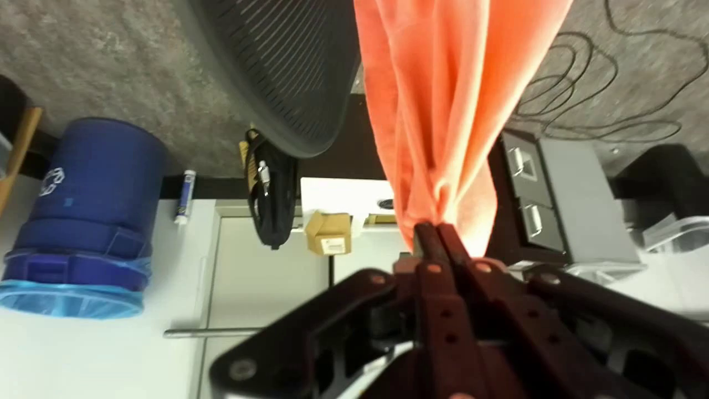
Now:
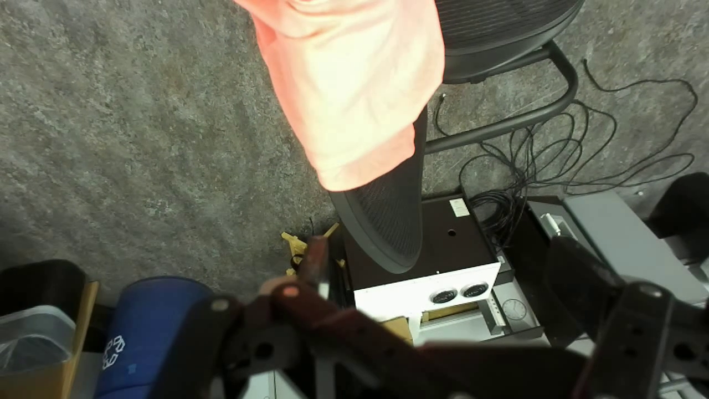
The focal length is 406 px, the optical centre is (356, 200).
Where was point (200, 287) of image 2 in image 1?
[153, 140]
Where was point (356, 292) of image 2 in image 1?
[303, 179]
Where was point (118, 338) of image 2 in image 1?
[58, 170]
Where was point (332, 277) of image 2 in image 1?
[282, 160]
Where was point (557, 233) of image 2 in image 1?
[519, 170]
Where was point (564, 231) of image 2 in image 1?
[527, 170]
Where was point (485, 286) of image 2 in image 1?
hidden
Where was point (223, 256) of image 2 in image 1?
[179, 113]
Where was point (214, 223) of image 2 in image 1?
[170, 75]
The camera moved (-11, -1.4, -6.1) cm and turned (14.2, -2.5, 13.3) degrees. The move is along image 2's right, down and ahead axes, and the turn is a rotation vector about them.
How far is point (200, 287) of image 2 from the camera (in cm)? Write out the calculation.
Match in image 1: (153, 140)
Lens distortion: small
Corrected for the turn = (153, 140) rotated by (-14.2, 2.5, -13.3) degrees = (176, 286)
Shift in x = 176 − 200 = -24 px
Pixels from centre = 176 − 356 = -180 px
Depth = (focal length × move right − pixels from centre × move ahead) ÷ shift = (406 × (-11) − (-180) × (-6.1)) ÷ (-24) = (-4466 − 1098) ÷ (-24) = -5564 ÷ (-24) = 231.8 cm
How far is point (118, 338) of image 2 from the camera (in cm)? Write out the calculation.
Match in image 1: (58, 170)
Lens distortion: small
Corrected for the turn = (58, 170) rotated by (-14.2, 2.5, -13.3) degrees = (88, 338)
Shift in x = 88 − 118 = -30 px
Pixels from centre = 88 − 356 = -268 px
Depth = (focal length × move right − pixels from centre × move ahead) ÷ shift = (406 × (-11) − (-268) × (-6.1)) ÷ (-30) = (-4466 − 1634.8) ÷ (-30) = -6100.8 ÷ (-30) = 203.4 cm
